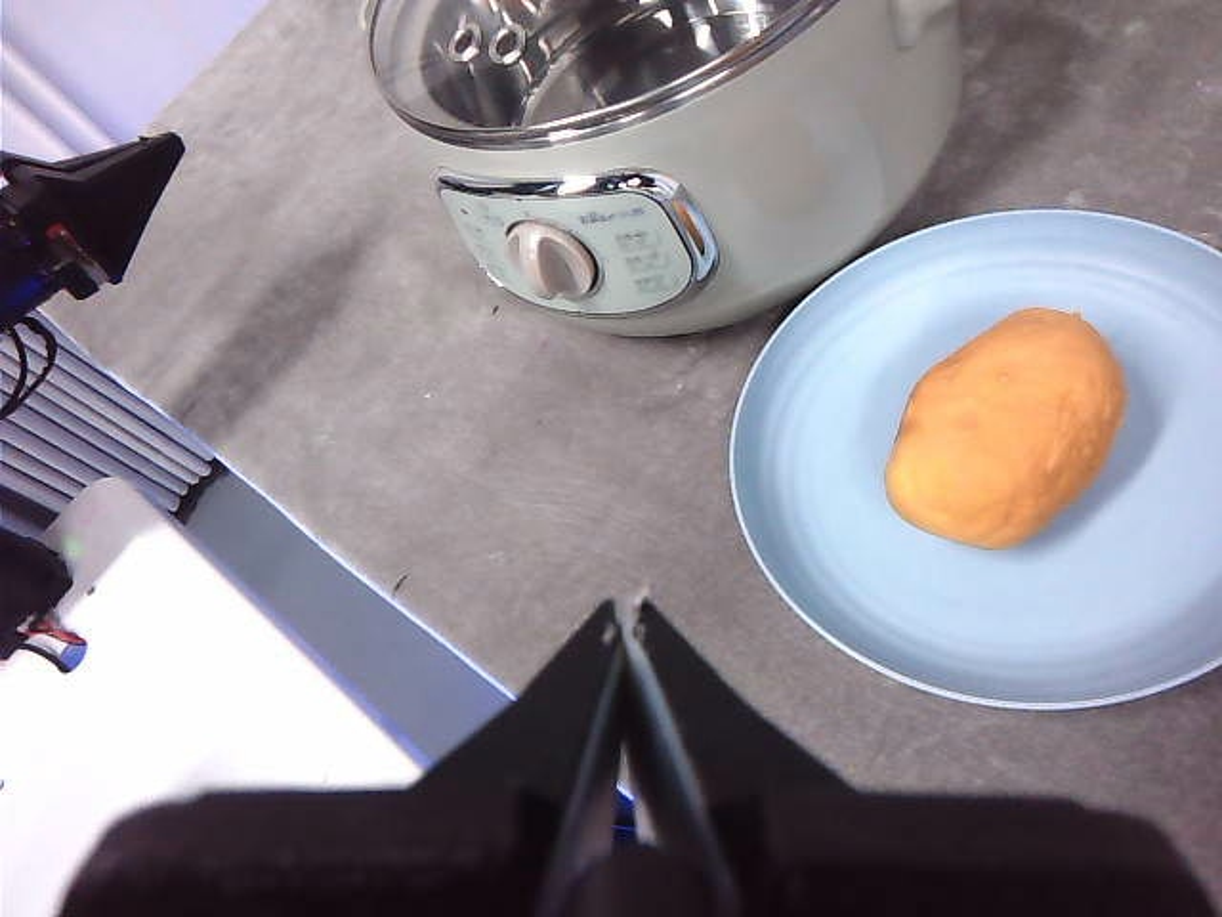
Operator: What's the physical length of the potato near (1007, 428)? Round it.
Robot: 3 inches.
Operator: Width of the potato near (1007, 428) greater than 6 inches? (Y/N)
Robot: N.
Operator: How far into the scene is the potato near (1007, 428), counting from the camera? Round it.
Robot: 11 inches.
